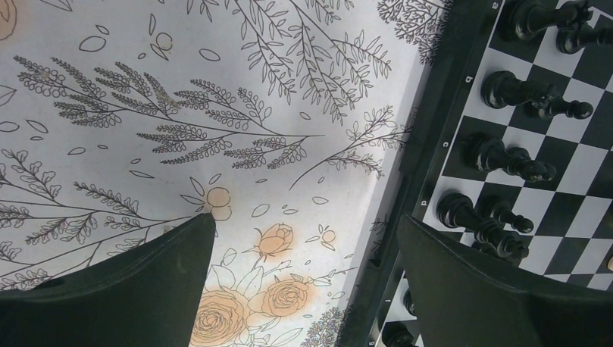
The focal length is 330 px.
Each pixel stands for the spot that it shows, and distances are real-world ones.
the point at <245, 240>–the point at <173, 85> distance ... 7.9 centimeters.
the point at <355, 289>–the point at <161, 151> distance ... 13.7 centimeters.
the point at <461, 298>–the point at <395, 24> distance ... 11.9 centimeters.
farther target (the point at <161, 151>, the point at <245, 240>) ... The point at <245, 240>.
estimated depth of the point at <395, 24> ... 14.8 centimeters.
